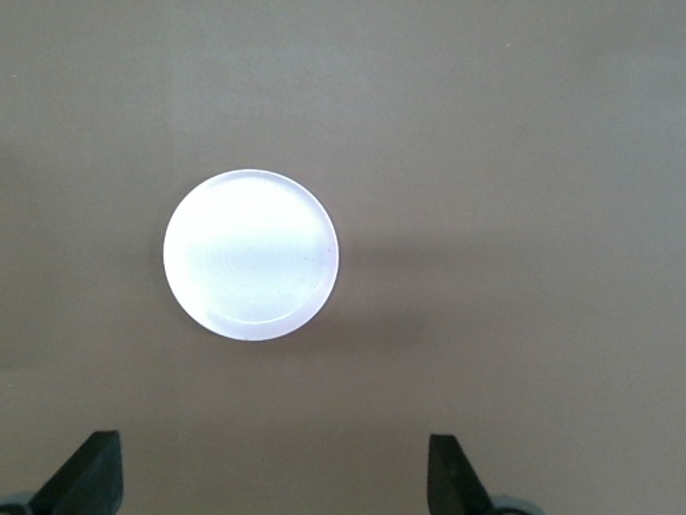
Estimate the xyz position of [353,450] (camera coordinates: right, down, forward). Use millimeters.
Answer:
(12, 230, 623)

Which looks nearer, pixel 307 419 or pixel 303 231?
pixel 303 231

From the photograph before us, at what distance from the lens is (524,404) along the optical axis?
2.062 ft

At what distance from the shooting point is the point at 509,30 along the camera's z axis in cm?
54.3

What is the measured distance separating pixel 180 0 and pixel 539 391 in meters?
0.583

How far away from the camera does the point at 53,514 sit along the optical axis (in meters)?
0.110

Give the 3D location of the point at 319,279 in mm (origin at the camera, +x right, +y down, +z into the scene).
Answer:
(-26, 24, 572)

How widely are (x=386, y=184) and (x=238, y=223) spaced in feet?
0.542

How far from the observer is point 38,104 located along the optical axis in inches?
20.45

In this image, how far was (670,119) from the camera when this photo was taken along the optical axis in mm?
575

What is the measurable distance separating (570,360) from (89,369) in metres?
0.555

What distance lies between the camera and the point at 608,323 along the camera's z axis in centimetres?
61.6

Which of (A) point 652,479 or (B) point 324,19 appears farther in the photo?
(A) point 652,479

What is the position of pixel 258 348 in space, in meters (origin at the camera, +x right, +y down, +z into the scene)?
(-0.096, 0.103, 0.589)

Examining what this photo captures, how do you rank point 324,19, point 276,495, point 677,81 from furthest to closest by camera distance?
point 276,495, point 677,81, point 324,19

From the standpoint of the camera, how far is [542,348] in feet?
2.020

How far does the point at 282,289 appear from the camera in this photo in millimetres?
574

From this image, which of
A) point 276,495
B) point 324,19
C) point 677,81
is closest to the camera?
point 324,19

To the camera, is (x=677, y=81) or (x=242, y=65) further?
(x=677, y=81)

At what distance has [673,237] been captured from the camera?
602mm

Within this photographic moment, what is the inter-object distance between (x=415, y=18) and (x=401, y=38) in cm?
2.4

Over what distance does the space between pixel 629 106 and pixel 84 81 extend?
1.880ft

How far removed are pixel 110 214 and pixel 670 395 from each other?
681 millimetres
